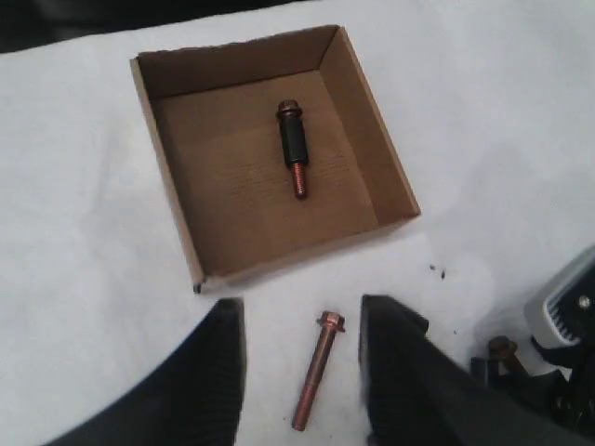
[INFO] the black sleeve located at x=293, y=150 width (m): 0.017
[INFO] distance from camera to the loose copper bolt located at x=316, y=373 (m): 0.295
[INFO] distance from the loose copper bolt located at x=316, y=373 to the black sleeve located at x=293, y=150 (m): 0.153
